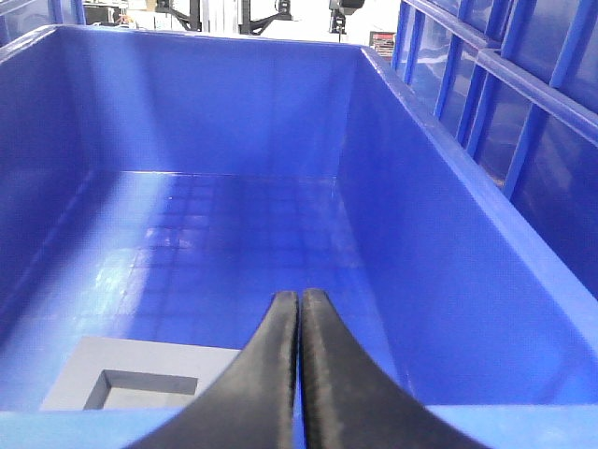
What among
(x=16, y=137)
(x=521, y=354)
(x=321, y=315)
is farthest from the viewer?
(x=16, y=137)

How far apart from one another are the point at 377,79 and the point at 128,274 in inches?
11.41

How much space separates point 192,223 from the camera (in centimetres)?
49.1

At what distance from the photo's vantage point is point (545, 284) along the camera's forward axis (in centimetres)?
18.6

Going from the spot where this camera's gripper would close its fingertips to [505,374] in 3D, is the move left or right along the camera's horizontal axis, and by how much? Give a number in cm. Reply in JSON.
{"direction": "right", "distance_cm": 9.2}

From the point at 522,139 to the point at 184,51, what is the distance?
362mm

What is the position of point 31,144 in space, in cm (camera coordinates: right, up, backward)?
(-24.0, 6.0, -42.1)

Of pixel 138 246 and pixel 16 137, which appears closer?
pixel 16 137

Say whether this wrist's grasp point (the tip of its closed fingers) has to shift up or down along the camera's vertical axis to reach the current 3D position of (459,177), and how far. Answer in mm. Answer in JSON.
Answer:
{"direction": "up", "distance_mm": 49}

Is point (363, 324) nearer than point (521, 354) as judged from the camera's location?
No

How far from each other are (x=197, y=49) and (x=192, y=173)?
0.496 ft

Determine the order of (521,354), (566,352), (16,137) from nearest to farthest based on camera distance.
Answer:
(566,352) → (521,354) → (16,137)

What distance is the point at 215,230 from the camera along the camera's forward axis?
0.482 metres

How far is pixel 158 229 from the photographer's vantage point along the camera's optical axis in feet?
1.564

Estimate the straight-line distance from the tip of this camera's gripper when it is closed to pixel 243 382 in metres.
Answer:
0.046

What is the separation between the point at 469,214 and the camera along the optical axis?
0.249 meters

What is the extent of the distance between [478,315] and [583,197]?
21.7 centimetres

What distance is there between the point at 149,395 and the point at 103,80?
0.383 m

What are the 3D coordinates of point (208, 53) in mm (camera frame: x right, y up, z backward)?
(-97, 169, -503)

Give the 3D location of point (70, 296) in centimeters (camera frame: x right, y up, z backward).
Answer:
(-18.9, -7.1, -38.7)

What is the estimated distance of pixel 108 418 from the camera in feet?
0.408

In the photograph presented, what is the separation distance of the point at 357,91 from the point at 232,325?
0.947 feet

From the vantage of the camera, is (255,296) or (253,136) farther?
(253,136)

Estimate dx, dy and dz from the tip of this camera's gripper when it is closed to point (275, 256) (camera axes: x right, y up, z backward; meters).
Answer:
(-0.023, -0.015, -0.331)

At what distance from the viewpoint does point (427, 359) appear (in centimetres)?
29.4

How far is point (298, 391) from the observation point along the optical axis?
4.49 inches

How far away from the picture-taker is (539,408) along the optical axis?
5.12 inches
